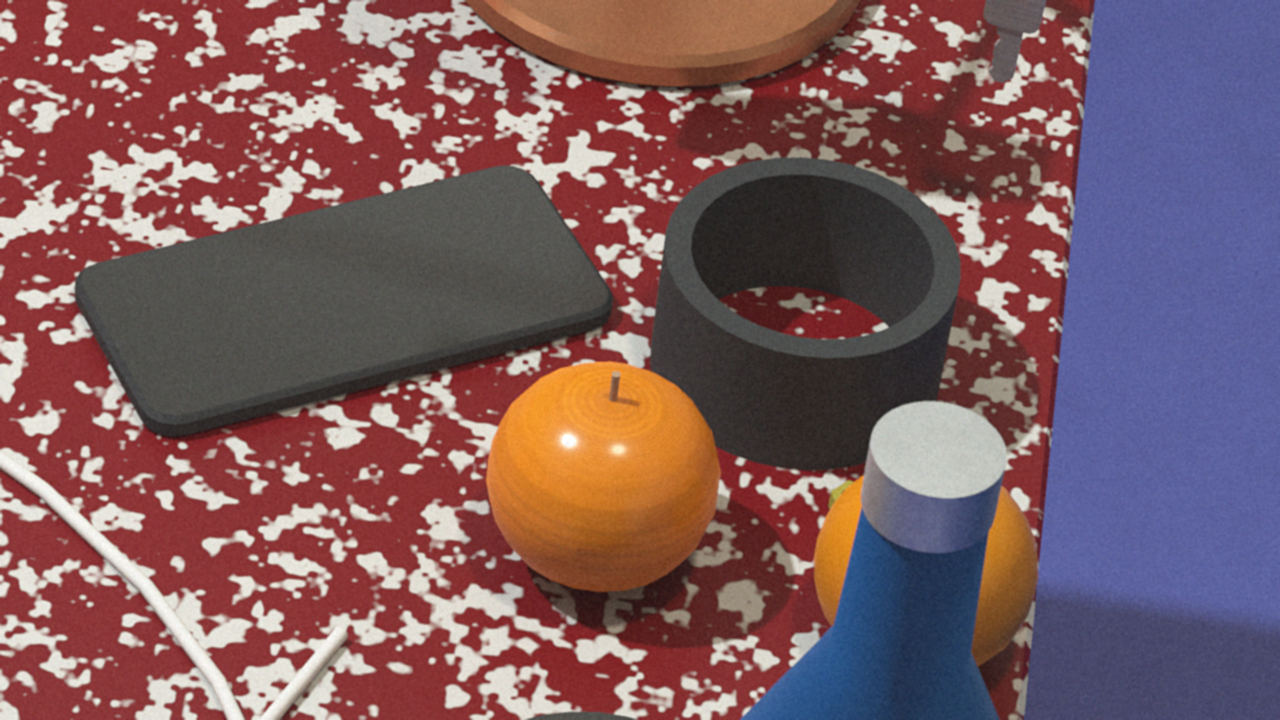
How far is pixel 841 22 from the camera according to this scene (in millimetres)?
1587

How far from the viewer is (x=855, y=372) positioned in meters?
1.409

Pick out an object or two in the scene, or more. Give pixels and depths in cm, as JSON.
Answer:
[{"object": "phone", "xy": [340, 299], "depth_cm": 145.9}]

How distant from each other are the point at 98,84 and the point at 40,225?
2.86 inches

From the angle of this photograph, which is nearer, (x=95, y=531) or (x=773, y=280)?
(x=95, y=531)

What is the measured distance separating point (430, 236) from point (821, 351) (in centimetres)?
15.1

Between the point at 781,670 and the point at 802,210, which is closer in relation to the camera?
the point at 781,670

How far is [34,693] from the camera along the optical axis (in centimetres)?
133.8

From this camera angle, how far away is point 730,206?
4.791ft

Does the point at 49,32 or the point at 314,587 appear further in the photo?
the point at 49,32

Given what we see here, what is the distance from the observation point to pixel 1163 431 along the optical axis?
274.9 centimetres

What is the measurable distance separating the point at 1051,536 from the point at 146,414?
1321 mm

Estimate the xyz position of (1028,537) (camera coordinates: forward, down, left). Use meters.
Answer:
(1.355, 0.052, -0.114)

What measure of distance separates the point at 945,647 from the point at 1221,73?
200.4cm

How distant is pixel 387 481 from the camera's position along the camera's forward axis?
1.414m

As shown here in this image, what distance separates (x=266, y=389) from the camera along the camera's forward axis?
142.7 centimetres

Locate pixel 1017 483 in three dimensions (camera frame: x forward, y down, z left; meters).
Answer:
(1.439, 0.038, -0.117)

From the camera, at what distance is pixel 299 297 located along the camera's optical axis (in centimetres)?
145.8
